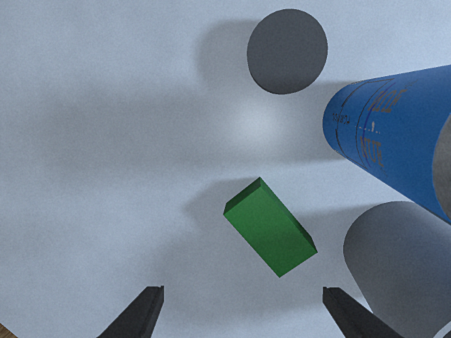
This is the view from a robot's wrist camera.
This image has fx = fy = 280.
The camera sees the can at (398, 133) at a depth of 92 mm.
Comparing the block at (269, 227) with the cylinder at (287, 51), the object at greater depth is the block.
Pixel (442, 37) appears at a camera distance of 179 mm.
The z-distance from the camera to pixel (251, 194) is 191 mm.
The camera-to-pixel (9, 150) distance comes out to 228 mm.
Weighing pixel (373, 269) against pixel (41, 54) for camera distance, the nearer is pixel (373, 269).
